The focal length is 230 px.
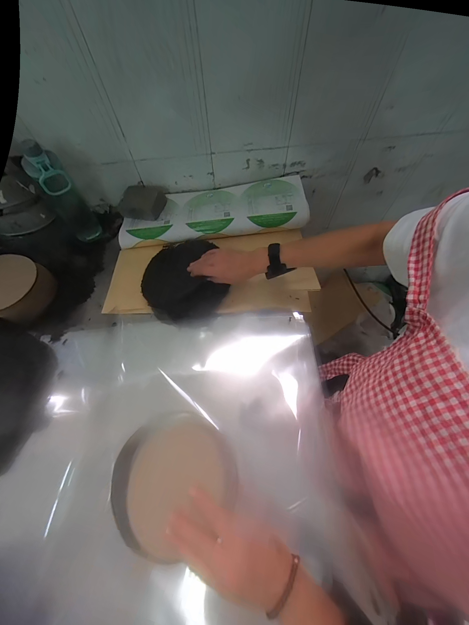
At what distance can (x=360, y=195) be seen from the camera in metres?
0.757

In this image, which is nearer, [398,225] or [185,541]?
[185,541]

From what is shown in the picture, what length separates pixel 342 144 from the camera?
0.615 metres

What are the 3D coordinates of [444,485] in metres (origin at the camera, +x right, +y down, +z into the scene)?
(0.163, 0.134, 0.182)

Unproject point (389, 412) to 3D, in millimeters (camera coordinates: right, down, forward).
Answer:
(155, 100, 234)

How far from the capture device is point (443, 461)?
0.186 m

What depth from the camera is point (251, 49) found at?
32.4 centimetres

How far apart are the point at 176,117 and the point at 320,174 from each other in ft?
1.362

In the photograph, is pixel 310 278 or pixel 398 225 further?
pixel 310 278

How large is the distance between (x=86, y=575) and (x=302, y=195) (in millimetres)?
847

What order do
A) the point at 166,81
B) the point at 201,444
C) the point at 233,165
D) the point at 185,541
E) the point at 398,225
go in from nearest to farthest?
the point at 185,541 → the point at 398,225 → the point at 201,444 → the point at 166,81 → the point at 233,165

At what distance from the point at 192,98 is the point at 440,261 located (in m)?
0.556

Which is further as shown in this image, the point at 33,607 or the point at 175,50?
the point at 175,50

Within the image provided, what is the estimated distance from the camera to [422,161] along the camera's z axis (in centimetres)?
67.3

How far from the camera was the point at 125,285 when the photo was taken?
0.571 metres

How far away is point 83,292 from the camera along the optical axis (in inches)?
22.71

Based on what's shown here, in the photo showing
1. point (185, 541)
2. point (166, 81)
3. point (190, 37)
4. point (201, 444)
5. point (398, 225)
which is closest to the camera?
point (185, 541)

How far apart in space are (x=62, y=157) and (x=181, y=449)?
70.9 cm

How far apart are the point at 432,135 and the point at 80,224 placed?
3.163 feet

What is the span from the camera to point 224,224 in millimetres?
604

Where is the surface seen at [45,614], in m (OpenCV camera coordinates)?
(-0.258, 0.414, 0.320)

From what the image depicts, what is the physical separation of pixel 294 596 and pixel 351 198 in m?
0.909

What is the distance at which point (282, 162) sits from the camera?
2.138 feet
